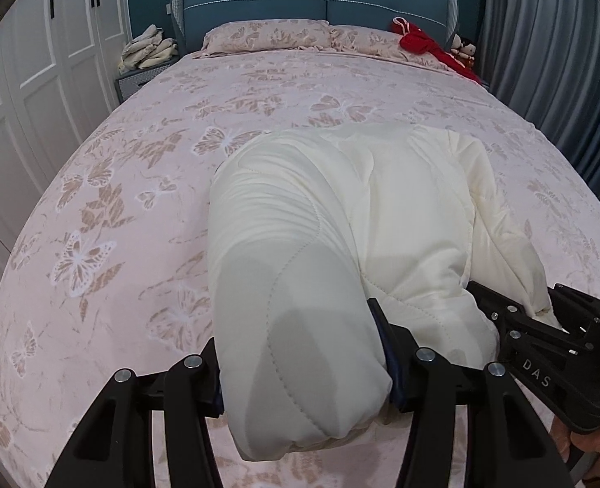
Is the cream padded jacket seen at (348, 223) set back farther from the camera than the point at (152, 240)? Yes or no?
no
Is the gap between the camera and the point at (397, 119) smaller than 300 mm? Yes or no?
no
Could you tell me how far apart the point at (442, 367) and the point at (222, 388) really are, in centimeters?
Roughly 7.7 cm in a straight line.
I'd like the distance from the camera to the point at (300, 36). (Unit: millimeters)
967 mm or so.
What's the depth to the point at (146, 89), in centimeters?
Close to 67.9 cm.
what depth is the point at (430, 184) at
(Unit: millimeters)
156 mm from the camera.
